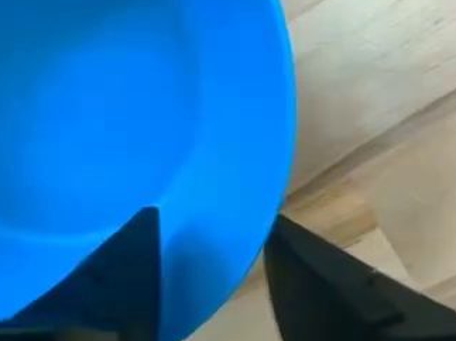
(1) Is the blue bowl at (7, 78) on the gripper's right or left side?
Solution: Left
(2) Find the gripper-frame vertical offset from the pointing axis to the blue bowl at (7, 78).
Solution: Up: 31 mm
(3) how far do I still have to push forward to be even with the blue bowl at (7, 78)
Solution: 30 mm
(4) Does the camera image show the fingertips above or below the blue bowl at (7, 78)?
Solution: Below
